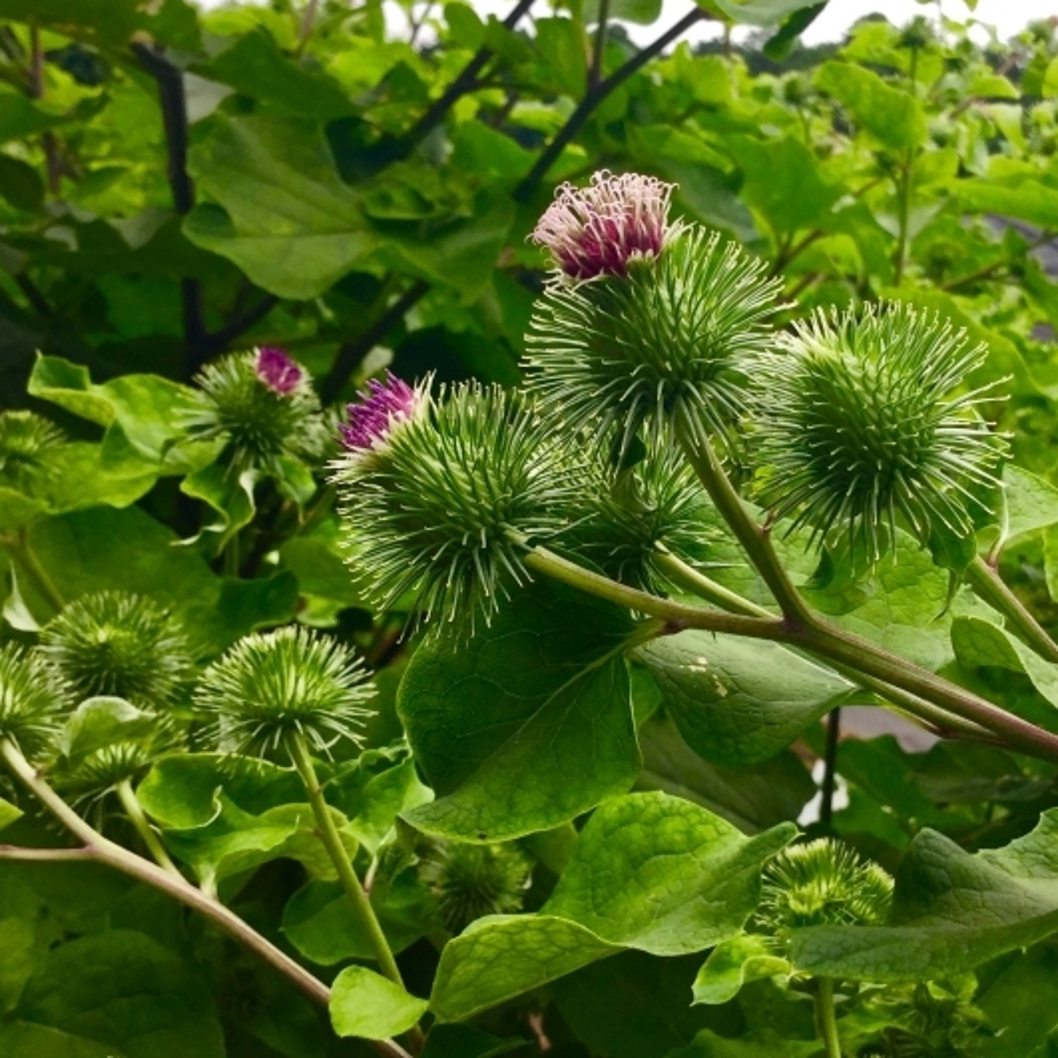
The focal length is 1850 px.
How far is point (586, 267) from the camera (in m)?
0.291
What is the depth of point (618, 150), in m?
0.563
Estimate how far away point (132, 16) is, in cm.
48.9
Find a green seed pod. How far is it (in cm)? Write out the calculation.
Pixel: (642, 317)
Opposite edges: (604, 174), (668, 431)
Span in pixels = √((668 - 604)² + (431 - 174)²) = 265 px
Actual span ≈ 4.2 cm
Distance from the camera = focal length × actual span / span in pixels = 1850 × 4.2 / 265 = 29.3 cm
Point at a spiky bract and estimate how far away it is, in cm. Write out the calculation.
Pixel: (873, 425)
Opposite edges: (772, 345), (977, 501)
Span in pixels = √((977 - 772)² + (501 - 345)²) = 258 px
Actual span ≈ 4.1 cm
Distance from the camera = focal length × actual span / span in pixels = 1850 × 4.1 / 258 = 29.4 cm
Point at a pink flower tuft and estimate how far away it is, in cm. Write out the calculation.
Pixel: (606, 224)
Opposite edges: (542, 246), (668, 202)
Span in pixels = √((668 - 542)² + (246 - 202)²) = 133 px
Actual span ≈ 2.1 cm
Distance from the camera = focal length × actual span / span in pixels = 1850 × 2.1 / 133 = 29.2 cm
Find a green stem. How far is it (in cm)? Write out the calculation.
Pixel: (150, 879)
Opposite edges: (2, 760), (409, 1055)
Span in pixels = √((409 - 2)² + (1055 - 760)²) = 503 px
Actual span ≈ 9.3 cm
Distance from the camera = focal length × actual span / span in pixels = 1850 × 9.3 / 503 = 34.2 cm
